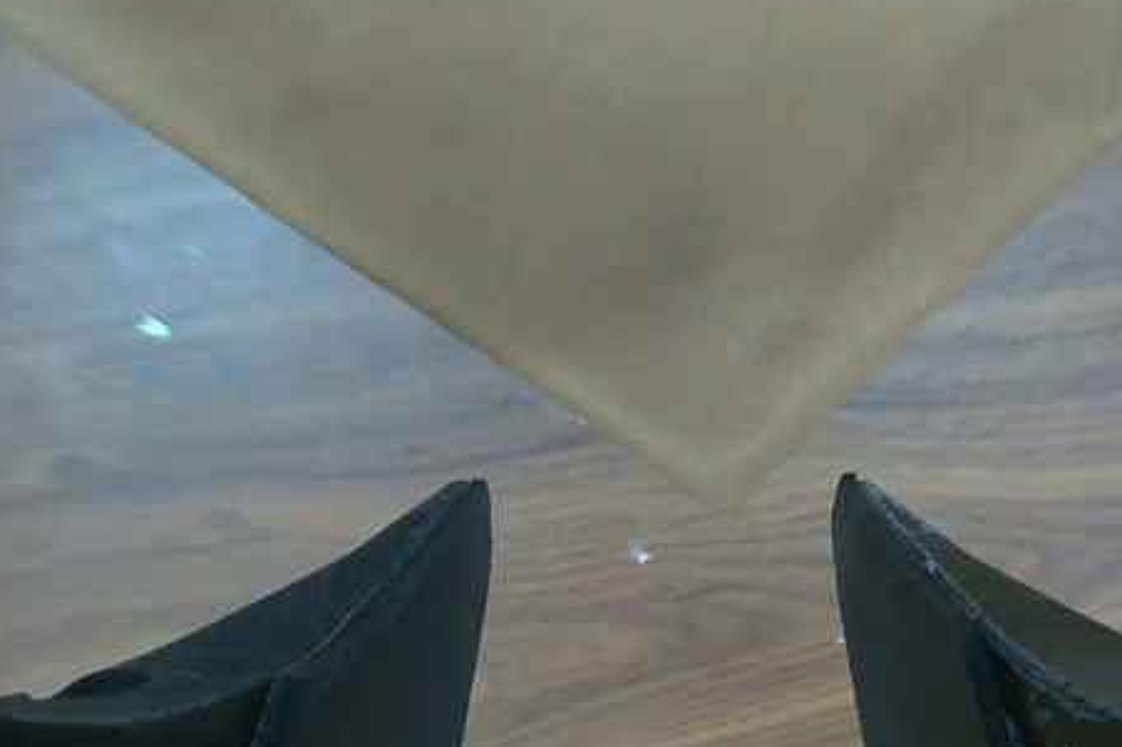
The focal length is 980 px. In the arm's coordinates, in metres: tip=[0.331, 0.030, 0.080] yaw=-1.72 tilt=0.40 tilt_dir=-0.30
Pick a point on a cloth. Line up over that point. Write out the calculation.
Cloth: pixel (666, 73)
Going straight down, the gripper lands at: (642, 318)
Error right in the picture ≈ 0.005 m
Error up in the picture ≈ 0.051 m
Picture right, in the arm's axes = (cos(yaw), sin(yaw)) = (cos(-1.72), sin(-1.72)) = (-0.149, -0.989)
Picture up, in the arm's axes = (-sin(yaw), cos(yaw)) = (0.989, -0.149)
Move = error right × picture right + error up × picture up = 0.005 × (-0.149, -0.989) + 0.051 × (0.989, -0.149) = (0.050, -0.013) m
New position = tip + move = (0.331, 0.030) + (0.050, -0.013) = (0.381, 0.017) m
Length of the move = √(0.050² + (-0.013)²) = 0.052 m
Lined up already (within 0.02 m)? 0.052 ≥ 0.02, so no
